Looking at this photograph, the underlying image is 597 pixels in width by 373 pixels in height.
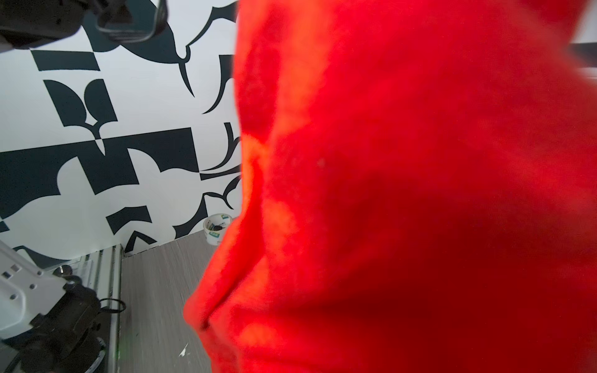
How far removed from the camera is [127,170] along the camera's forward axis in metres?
0.575

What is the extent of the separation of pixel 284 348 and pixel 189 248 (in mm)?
633

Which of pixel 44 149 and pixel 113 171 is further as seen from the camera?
pixel 113 171

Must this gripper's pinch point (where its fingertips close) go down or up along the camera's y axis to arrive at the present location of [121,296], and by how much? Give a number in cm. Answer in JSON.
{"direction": "down", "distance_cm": 18.7}

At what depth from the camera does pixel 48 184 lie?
495 millimetres

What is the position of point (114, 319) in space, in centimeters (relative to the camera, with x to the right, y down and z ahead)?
(-36.2, 25.7, 43.6)

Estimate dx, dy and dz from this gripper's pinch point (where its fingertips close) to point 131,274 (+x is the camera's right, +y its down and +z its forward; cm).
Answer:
(-40.1, 15.9, 44.6)

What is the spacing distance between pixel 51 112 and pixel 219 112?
0.366 metres

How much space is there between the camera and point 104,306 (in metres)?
0.460

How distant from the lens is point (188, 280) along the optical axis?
0.518 metres

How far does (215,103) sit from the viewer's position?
0.634 metres

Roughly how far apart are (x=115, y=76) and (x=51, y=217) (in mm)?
367

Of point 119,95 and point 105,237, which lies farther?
point 105,237

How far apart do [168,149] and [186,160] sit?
0.058 metres

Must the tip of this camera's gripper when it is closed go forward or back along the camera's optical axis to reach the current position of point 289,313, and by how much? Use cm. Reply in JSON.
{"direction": "back", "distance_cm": 2.6}

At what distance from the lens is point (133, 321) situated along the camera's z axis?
43.7 cm

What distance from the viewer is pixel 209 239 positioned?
61.6cm

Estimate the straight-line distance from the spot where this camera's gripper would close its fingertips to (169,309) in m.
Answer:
0.486

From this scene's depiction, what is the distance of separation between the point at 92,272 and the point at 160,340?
30.5cm

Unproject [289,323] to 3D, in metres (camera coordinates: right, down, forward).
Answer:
(0.001, 0.041, 0.068)

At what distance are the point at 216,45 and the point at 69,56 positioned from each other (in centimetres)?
31.6

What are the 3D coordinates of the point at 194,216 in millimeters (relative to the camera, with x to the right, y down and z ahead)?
(-326, 94, 734)

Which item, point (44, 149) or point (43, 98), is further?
point (44, 149)

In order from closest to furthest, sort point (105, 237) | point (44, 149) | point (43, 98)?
point (43, 98) → point (44, 149) → point (105, 237)

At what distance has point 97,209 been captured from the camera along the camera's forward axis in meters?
0.569

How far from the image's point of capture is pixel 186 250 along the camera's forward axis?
60.8 cm

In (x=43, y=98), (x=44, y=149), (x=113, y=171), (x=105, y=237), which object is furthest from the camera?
(x=105, y=237)
